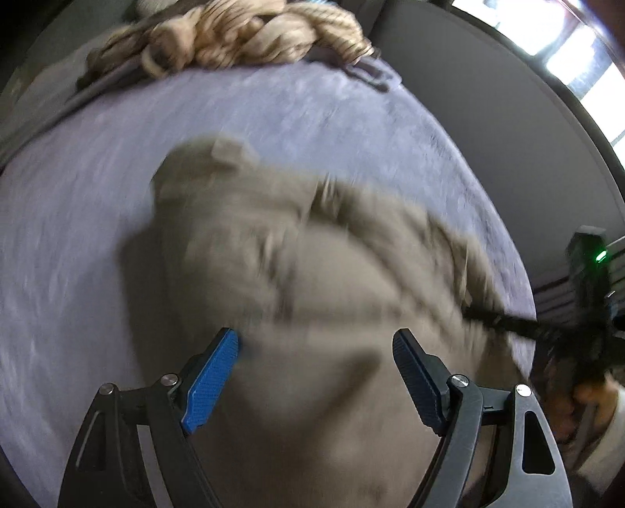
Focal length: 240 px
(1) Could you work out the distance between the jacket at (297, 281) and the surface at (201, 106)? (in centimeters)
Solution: 38.6
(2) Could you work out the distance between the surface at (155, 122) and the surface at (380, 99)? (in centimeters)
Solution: 45.1
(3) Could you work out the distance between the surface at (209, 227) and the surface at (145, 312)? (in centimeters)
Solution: 14.0
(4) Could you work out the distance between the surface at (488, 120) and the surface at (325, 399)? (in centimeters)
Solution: 102.2
